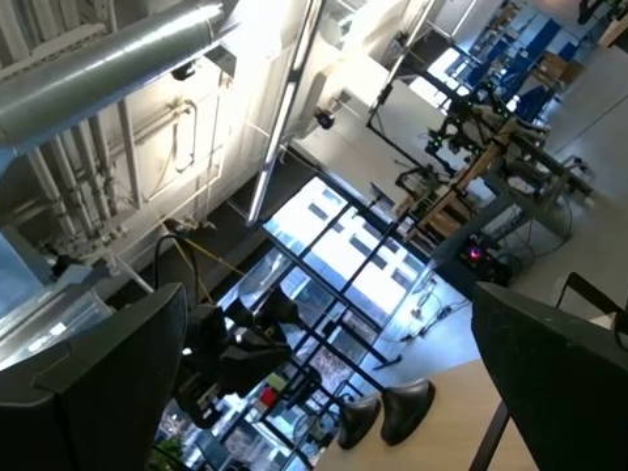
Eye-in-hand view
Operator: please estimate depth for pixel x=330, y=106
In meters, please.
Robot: 5.077
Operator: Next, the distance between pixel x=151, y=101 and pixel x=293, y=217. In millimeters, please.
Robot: 2284
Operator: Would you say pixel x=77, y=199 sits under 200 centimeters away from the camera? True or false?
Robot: False.
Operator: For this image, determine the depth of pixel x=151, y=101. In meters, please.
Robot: 3.108
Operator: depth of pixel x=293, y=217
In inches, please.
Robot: 197.6
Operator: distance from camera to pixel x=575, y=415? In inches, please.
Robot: 3.0
